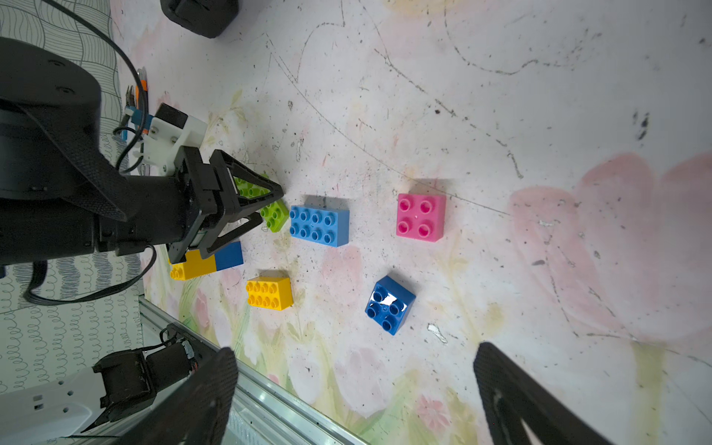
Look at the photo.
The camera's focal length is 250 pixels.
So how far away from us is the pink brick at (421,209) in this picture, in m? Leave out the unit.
0.182
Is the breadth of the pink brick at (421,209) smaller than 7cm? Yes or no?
Yes
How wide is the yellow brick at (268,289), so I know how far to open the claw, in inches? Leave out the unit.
1.4
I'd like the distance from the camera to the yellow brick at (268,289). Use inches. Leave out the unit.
12.0
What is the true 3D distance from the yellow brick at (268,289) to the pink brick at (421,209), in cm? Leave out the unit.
21.5
